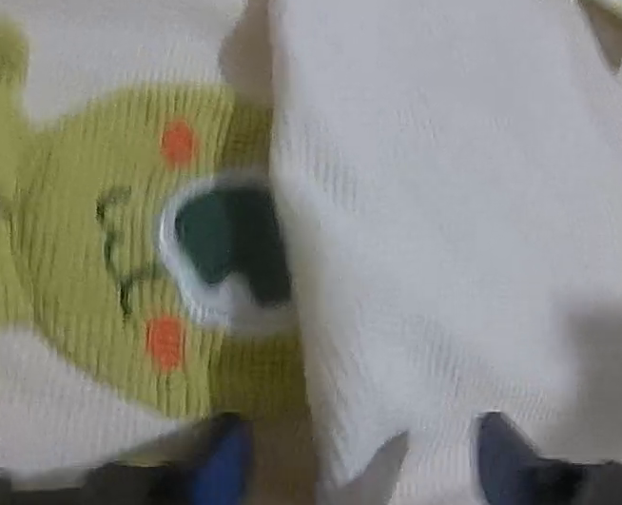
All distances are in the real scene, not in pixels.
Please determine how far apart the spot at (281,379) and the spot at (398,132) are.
About 8.5 centimeters

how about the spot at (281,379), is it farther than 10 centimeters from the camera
Yes

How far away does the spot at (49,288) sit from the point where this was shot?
About 14.8 centimeters

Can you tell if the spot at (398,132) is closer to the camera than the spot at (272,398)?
No

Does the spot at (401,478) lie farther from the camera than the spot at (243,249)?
No

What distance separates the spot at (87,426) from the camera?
About 14.1 centimeters

